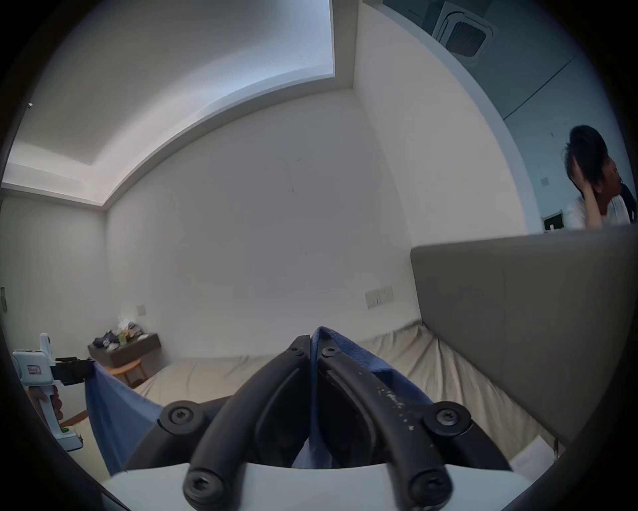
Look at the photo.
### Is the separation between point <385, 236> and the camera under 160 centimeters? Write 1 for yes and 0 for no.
1

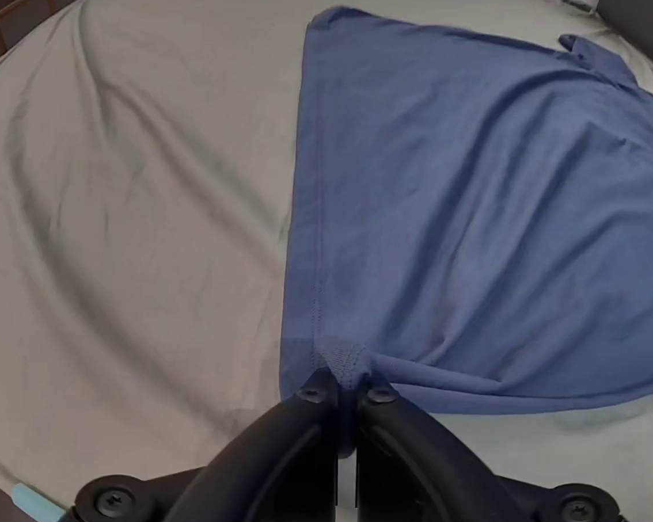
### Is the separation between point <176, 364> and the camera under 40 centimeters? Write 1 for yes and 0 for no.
1

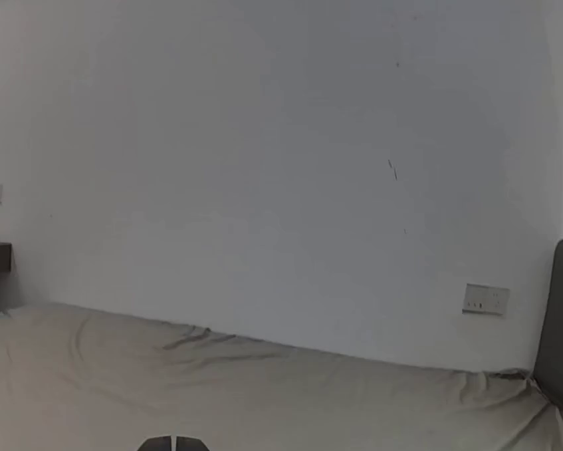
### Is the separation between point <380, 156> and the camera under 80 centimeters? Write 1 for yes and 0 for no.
0

